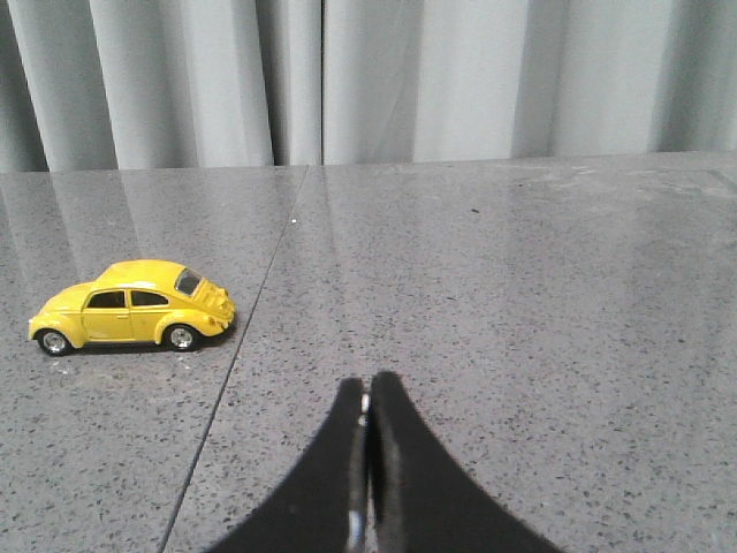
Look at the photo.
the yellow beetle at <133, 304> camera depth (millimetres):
305
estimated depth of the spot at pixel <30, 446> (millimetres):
245
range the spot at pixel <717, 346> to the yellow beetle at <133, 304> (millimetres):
309
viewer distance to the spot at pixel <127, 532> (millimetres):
202
